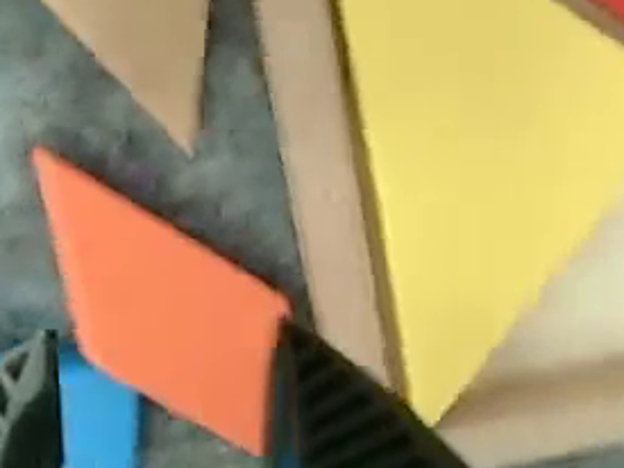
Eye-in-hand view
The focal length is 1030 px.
Operator: How far does the camera sit from the tan triangle @ (121, 1)?
Robot: ~13.6 cm
Operator: depth check: pixel (591, 378) beyond pixel (339, 69)? (yes/no)
Robot: yes
Operator: is pixel (150, 414) further away than 32 cm from cam
(yes/no)
Robot: no
Operator: Is the camera more than 6 cm away from pixel (411, 232)? (yes/no)
Robot: yes
Operator: distance from camera to pixel (584, 282)?
Robot: ~16.8 cm
